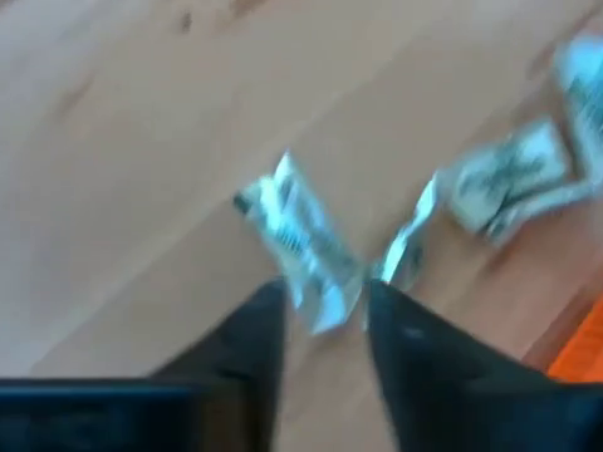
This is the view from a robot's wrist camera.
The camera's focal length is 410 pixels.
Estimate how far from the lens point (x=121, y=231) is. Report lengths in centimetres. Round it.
About 13 centimetres from the camera.

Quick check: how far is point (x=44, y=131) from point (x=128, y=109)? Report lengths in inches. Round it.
Somewhere around 1 inch.

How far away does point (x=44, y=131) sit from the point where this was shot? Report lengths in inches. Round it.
The depth is 5 inches.

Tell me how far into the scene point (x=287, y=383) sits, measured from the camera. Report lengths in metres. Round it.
I'd say 0.15 metres.

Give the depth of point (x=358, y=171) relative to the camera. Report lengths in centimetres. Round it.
That's 16 centimetres.

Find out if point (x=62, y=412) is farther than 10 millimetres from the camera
Yes

